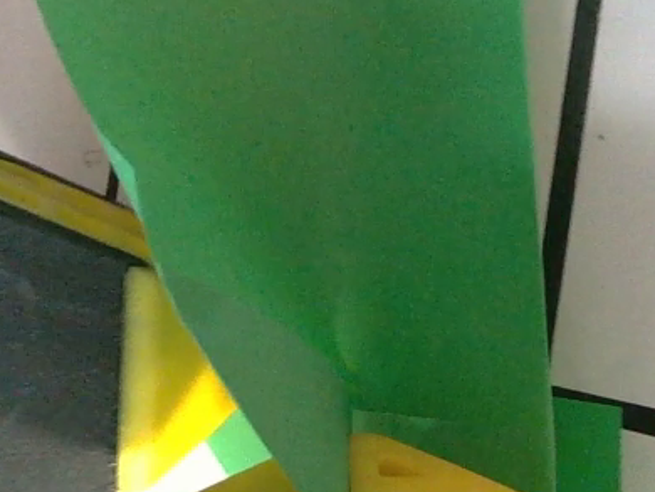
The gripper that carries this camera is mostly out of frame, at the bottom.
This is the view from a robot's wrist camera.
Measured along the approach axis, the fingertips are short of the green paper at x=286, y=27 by 6.2 centimetres.
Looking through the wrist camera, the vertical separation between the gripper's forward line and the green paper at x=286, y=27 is 5.0 centimetres up.
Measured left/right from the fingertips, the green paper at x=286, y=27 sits 1.1 centimetres to the left.
